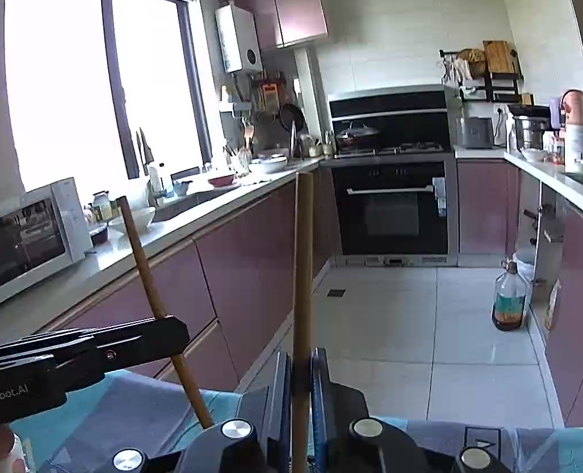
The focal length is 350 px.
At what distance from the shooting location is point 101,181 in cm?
156.8

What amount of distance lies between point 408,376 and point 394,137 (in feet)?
5.775

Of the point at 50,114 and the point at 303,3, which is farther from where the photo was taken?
the point at 303,3

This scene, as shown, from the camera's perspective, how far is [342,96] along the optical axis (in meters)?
2.589

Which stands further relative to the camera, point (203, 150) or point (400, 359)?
point (203, 150)

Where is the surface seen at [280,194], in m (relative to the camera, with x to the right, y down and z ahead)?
(-0.061, -0.224, 1.859)

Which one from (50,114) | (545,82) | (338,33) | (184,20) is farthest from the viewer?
(338,33)

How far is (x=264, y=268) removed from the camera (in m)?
1.658

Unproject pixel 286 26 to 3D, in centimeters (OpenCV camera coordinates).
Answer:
(-4.2, -164.9, 237.3)

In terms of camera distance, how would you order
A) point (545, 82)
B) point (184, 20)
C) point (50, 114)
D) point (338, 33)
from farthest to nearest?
point (338, 33) > point (184, 20) > point (545, 82) > point (50, 114)

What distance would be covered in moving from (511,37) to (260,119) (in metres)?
2.147

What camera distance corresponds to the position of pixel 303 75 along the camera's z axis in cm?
268.6

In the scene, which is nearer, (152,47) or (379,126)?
(152,47)

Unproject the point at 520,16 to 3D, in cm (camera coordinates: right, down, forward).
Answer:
(156.4, -161.1, 168.6)

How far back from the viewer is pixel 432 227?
2226mm

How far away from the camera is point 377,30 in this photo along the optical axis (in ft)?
7.858

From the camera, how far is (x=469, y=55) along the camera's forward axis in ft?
6.964

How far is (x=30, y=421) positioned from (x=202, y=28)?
2491 mm

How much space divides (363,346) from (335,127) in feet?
5.753

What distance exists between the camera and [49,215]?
794mm

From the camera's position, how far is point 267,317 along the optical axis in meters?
1.661

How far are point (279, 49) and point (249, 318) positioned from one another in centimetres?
214.0

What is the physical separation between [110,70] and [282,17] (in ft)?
4.737
